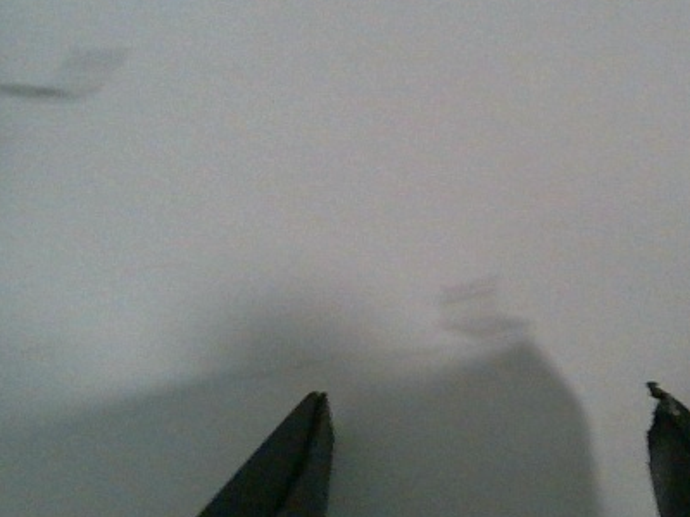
<question>Give me the range from the camera to the surface at (133, 64).
A) 0.076 m B) 0.143 m C) 0.040 m</question>
<answer>B</answer>
<question>Say the depth of the surface at (157, 269).
A) 0.448 m B) 0.234 m C) 0.122 m D) 0.859 m</question>
<answer>C</answer>
<question>How far is the surface at (589, 347) from me, looking through this camera?
A) 0.122 m B) 0.032 m C) 0.062 m D) 0.016 m</question>
<answer>A</answer>
<question>Okay, the surface at (85, 426) versus the surface at (504, 250): which one's closer to the camera?
A) the surface at (504, 250) B) the surface at (85, 426)</question>
<answer>B</answer>
<question>the depth at the surface at (121, 450)?
A) 0.108 m B) 0.187 m</question>
<answer>A</answer>
